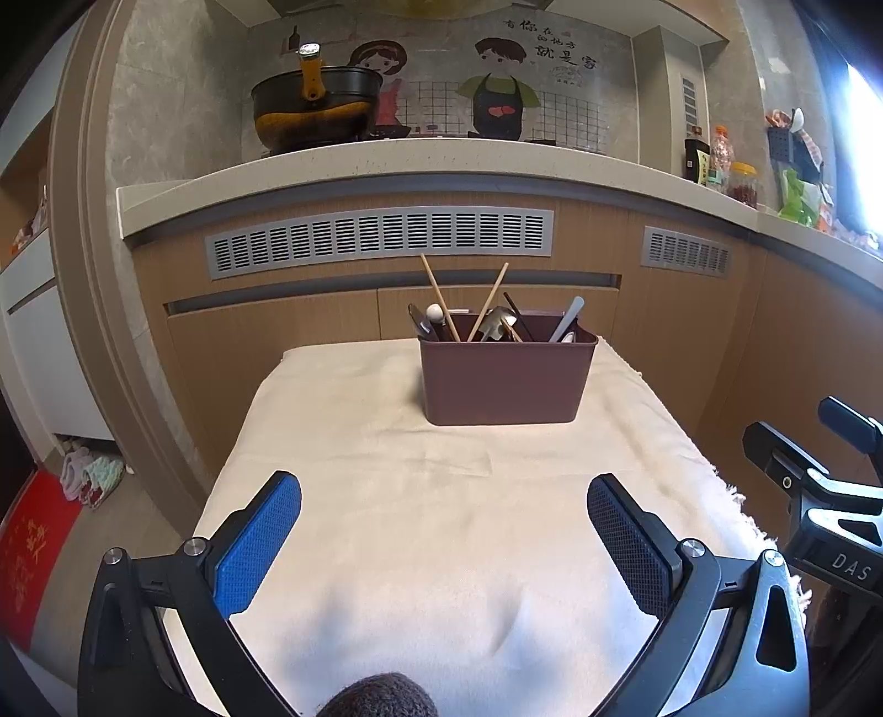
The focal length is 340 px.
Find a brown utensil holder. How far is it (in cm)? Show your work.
Pixel: (491, 381)
Opposite edges: (423, 371), (589, 366)
Apparent size = √((589 − 423)² + (371 − 366)²) = 166 px
Physical size ≈ 17.5 cm
Distance from the camera = focal length × physical size / apparent size = 340 × 17.5 / 166 = 35.8 cm
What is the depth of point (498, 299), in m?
0.55
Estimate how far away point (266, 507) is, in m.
0.09
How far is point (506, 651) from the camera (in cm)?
16.4
